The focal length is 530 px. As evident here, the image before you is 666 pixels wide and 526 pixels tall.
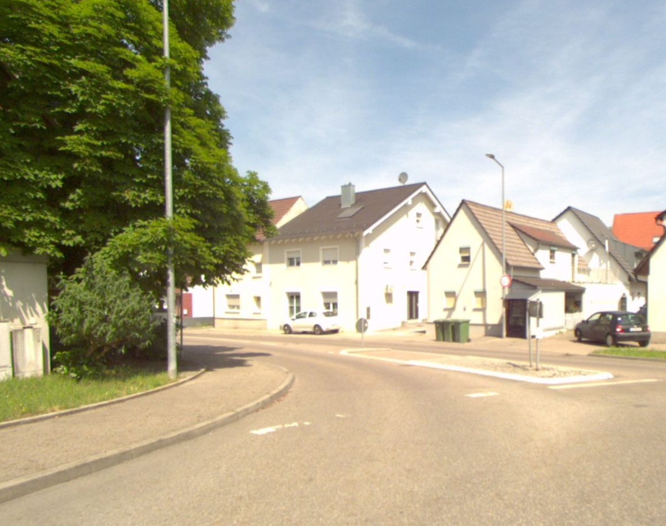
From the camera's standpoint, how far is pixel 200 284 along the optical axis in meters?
12.3

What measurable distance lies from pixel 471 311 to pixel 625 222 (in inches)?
1520

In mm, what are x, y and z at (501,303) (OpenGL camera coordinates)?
(8608, -2056, -25425)

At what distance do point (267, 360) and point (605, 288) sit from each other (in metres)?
21.8

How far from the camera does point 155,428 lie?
23.4ft

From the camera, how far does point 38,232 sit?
10.9 m

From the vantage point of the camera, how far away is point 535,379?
11219 millimetres

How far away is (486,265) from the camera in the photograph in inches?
1030

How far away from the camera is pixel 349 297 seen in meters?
32.2

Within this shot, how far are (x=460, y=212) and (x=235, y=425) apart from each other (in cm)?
2222

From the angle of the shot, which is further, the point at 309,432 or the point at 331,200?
the point at 331,200

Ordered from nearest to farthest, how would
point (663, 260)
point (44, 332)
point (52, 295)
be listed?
point (52, 295) → point (44, 332) → point (663, 260)

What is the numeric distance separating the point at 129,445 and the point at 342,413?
3345 mm

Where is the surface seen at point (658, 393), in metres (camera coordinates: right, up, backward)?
(6.59, -2.60, -9.56)

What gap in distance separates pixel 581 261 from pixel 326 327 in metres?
16.9

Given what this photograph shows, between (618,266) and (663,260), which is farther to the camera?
(618,266)

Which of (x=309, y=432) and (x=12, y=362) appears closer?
(x=309, y=432)

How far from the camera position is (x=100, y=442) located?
6.52 m

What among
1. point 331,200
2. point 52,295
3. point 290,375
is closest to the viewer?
point 52,295

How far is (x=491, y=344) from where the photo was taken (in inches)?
870

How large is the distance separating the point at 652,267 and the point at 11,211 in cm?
2136

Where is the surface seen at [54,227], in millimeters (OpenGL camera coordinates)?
(-5155, 603, -11026)

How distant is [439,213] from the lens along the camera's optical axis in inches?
1493
